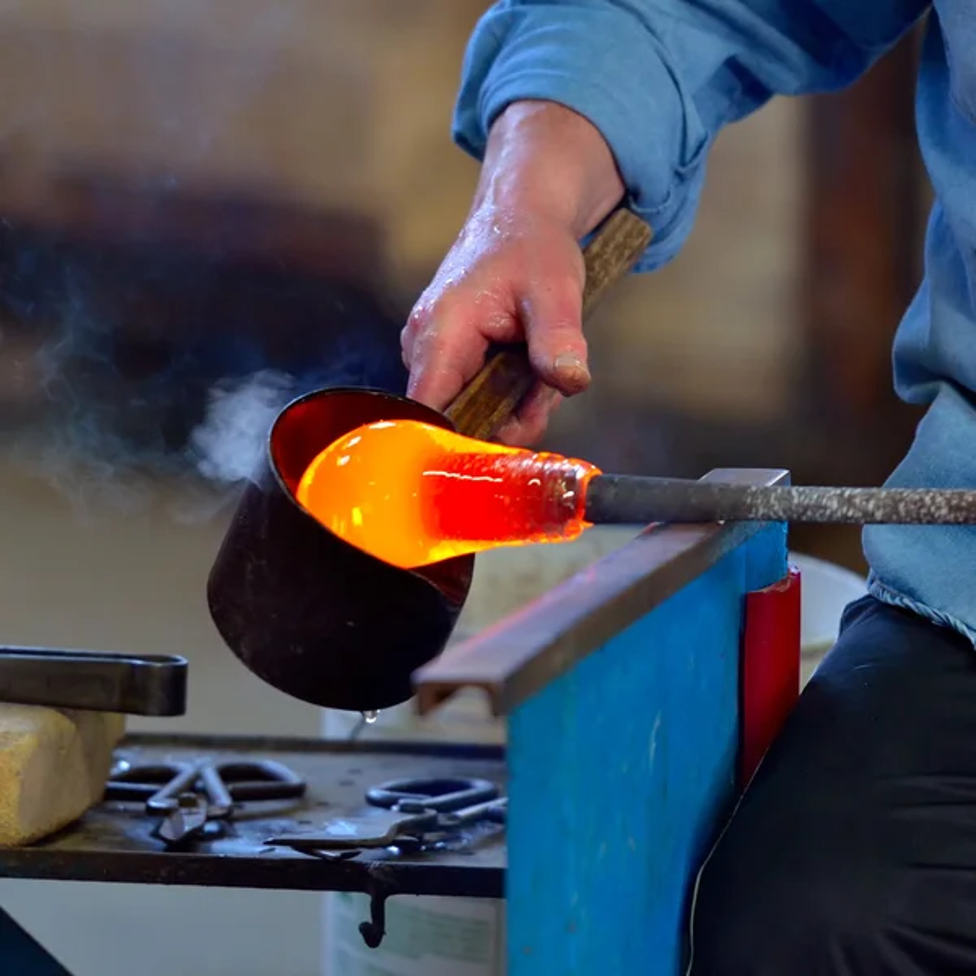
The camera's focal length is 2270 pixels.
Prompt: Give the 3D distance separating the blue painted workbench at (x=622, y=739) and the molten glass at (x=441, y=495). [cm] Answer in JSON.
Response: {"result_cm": 22.0}

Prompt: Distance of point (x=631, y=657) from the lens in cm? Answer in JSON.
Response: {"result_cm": 92.4}

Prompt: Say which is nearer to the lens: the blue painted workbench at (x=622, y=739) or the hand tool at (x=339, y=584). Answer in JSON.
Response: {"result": "blue painted workbench"}

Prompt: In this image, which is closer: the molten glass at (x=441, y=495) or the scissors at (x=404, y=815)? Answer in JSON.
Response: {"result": "molten glass"}

